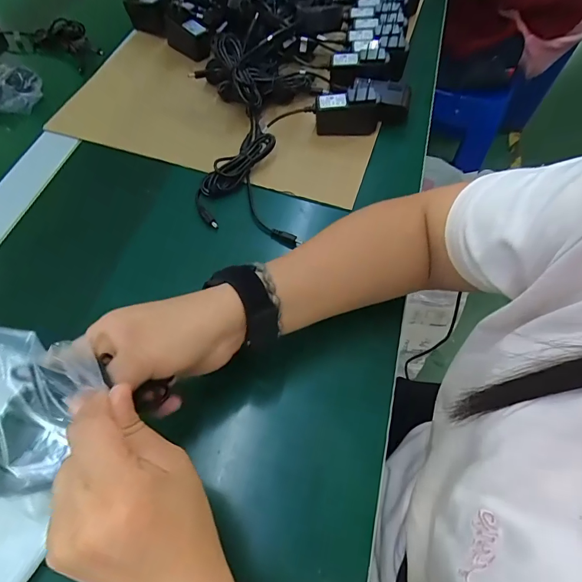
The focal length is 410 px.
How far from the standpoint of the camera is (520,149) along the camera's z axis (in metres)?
1.688

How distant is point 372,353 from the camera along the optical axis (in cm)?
34.2

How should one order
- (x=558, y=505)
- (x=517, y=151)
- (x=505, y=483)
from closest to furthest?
(x=558, y=505)
(x=505, y=483)
(x=517, y=151)

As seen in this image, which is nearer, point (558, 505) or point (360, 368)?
point (558, 505)

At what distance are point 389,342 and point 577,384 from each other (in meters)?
0.158

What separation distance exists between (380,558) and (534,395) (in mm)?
224

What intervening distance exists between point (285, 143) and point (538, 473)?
1.325 feet

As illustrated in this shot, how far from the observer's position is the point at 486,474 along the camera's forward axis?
226 millimetres

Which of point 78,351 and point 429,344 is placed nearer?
point 78,351

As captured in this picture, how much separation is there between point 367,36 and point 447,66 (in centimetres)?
43.8

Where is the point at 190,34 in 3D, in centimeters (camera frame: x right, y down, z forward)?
(-13.8, -34.6, 54.0)

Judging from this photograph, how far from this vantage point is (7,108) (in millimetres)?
506

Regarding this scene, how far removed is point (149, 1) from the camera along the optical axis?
0.559m

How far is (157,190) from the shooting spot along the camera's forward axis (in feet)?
1.411

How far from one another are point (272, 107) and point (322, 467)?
421 millimetres

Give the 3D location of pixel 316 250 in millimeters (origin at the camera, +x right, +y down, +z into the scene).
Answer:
(19, -32, 322)

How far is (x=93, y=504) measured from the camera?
6.24 inches

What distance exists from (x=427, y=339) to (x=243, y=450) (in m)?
0.736

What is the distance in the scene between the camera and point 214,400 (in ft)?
1.022

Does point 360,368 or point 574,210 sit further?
point 360,368

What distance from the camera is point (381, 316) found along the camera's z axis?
13.78 inches

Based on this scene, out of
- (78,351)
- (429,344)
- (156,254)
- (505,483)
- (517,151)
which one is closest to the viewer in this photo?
(505,483)

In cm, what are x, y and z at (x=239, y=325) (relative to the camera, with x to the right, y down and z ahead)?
(-3.4, 2.3, 26.2)
